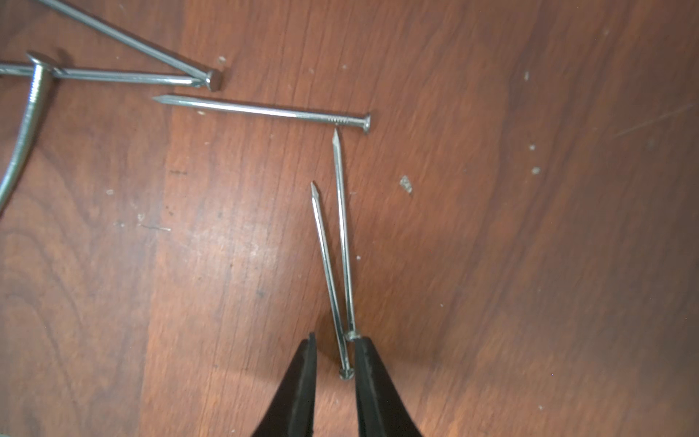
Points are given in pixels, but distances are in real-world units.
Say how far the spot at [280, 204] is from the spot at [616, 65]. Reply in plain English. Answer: The distance is about 12.6cm.
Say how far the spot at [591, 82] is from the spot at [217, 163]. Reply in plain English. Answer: The distance is about 13.5cm.
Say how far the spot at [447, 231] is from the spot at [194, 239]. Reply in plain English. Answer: The distance is about 9.9cm.
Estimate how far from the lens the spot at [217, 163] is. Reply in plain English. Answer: Somewhere near 9.0cm.
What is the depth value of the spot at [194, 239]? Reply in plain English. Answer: That's 9.5cm.
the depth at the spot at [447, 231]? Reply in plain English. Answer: Depth: 9.5cm.
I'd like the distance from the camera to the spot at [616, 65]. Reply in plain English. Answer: About 8.4cm.
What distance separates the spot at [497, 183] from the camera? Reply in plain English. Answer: Looks like 9.2cm.
